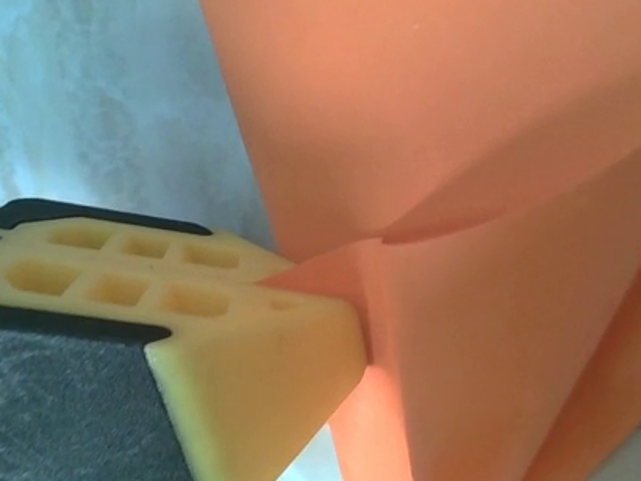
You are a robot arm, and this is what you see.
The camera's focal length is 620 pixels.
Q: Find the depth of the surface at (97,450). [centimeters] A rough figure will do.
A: Depth: 8 cm.
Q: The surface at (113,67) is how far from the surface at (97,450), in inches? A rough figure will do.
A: approx 4 in
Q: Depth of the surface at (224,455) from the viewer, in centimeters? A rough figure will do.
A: It's roughly 8 cm from the lens.
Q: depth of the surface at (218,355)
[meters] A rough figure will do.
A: Around 0.08 m.
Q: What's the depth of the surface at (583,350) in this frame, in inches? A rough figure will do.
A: Roughly 3 in from the viewpoint.
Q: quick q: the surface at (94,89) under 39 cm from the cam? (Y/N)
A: Y.
